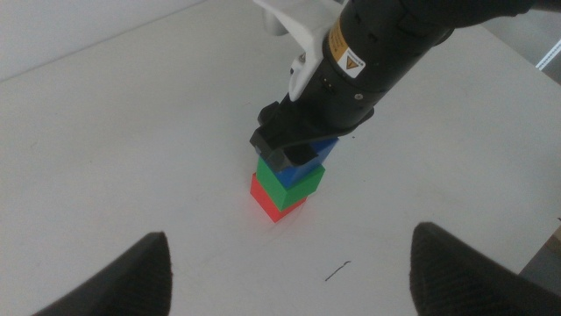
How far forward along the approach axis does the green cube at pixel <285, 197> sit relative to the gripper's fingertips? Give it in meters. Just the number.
0.279
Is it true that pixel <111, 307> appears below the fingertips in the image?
Yes.
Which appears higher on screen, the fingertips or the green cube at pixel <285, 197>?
The green cube at pixel <285, 197>.
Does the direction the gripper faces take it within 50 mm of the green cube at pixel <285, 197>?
No.
